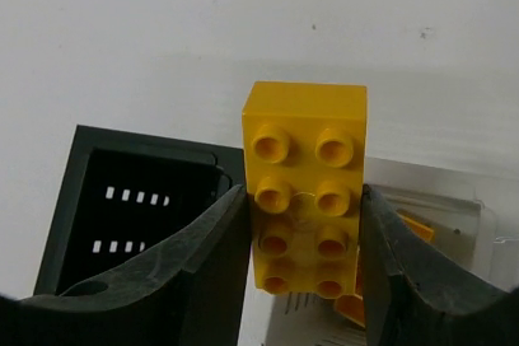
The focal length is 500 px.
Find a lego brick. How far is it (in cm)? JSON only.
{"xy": [303, 129], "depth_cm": 12.6}
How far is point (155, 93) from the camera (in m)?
0.405
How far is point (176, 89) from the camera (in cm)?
40.0
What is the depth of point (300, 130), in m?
0.126
